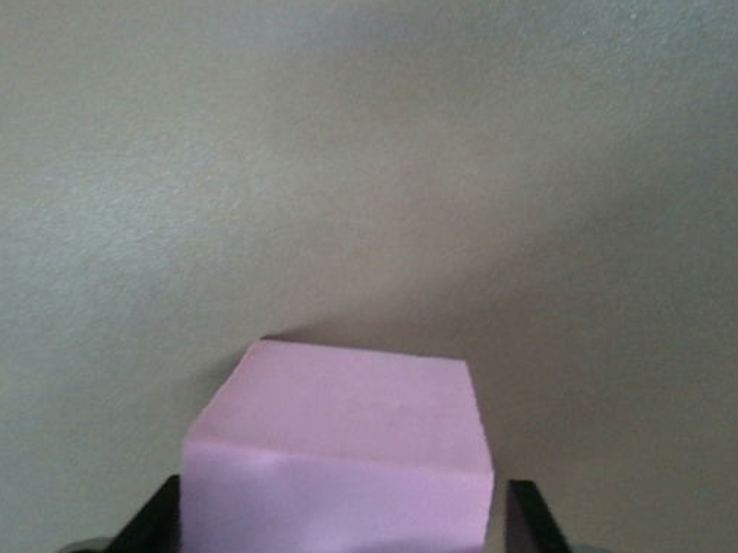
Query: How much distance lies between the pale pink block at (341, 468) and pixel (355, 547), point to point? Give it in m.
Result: roughly 0.018 meters
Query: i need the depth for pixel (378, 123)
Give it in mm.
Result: Roughly 147 millimeters.
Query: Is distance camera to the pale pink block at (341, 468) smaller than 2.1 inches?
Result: No
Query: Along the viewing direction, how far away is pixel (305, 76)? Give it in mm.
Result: Roughly 145 millimeters from the viewpoint.
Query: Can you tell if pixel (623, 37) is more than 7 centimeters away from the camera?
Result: Yes
